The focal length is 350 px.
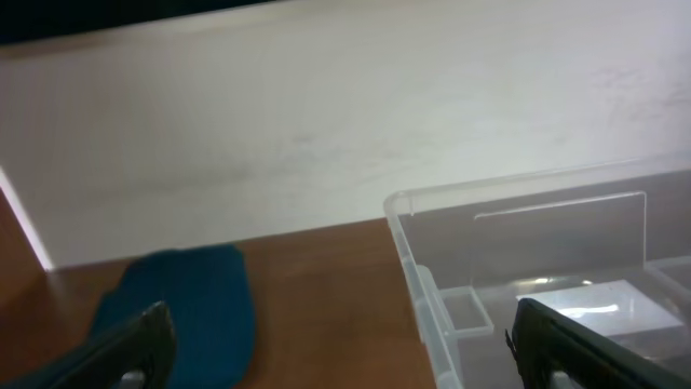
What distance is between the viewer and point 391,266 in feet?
1.64

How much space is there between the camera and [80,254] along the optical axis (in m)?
0.66

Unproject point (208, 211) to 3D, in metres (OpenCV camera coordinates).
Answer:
(-0.251, 0.028, 0.638)

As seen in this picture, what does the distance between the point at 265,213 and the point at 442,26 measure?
0.43m

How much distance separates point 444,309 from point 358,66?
390 mm

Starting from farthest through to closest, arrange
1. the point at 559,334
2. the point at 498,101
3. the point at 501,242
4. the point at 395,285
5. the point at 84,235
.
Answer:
1. the point at 84,235
2. the point at 498,101
3. the point at 395,285
4. the point at 501,242
5. the point at 559,334

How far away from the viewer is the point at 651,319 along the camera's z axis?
33.6cm

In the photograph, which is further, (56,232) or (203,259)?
(56,232)

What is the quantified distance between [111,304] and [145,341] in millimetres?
428

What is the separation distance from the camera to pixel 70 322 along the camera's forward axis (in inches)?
19.16

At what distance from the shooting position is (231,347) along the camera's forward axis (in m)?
0.35

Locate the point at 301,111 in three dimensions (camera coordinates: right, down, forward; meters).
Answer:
(-0.075, -0.140, 0.587)

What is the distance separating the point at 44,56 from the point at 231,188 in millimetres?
345

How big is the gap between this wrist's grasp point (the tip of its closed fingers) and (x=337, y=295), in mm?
373

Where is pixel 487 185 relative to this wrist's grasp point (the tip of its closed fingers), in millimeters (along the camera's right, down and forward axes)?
(153, -45, 282)

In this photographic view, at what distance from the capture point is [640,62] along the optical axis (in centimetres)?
58.5

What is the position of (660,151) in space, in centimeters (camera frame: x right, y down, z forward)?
(57.9, -8.1, 64.1)

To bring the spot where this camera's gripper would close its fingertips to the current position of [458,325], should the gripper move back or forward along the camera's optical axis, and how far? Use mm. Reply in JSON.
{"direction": "forward", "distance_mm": 273}

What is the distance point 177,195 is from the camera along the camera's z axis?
0.62 m

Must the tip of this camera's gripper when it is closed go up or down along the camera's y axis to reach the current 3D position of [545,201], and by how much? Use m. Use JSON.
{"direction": "up", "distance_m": 0.027}

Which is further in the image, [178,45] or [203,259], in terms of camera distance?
[178,45]

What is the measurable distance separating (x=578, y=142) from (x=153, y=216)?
2.562 feet

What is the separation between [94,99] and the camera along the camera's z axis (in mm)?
565

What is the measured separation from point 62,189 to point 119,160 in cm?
12.2

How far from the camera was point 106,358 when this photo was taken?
0.07m

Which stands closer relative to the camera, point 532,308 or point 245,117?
point 532,308

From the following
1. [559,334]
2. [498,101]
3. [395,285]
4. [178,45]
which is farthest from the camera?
[498,101]
